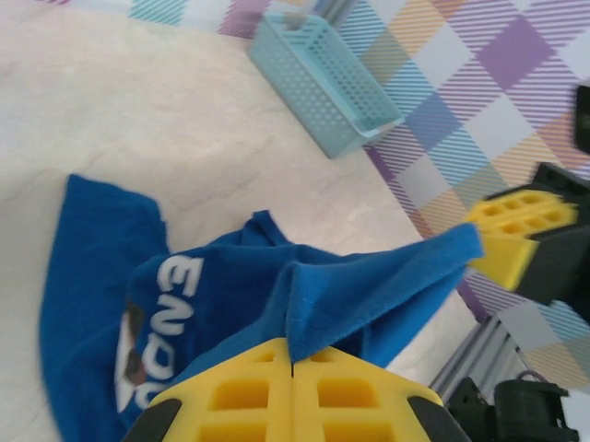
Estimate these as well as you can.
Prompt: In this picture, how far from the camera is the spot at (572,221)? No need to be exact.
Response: Close to 19 cm.

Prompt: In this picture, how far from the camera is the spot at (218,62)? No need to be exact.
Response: Close to 63 cm.

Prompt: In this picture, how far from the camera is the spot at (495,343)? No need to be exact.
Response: Close to 68 cm.

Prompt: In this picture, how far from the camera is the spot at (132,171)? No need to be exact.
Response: Close to 42 cm.

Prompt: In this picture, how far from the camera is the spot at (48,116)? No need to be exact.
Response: Close to 40 cm.

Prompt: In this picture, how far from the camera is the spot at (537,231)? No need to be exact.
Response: Close to 19 cm.

